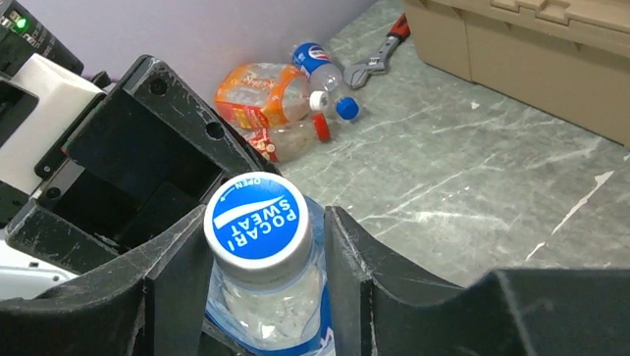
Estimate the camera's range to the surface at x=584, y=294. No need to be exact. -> about 0.03 metres
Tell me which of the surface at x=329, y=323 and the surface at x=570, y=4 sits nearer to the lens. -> the surface at x=329, y=323
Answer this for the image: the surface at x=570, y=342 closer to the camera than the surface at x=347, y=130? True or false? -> true
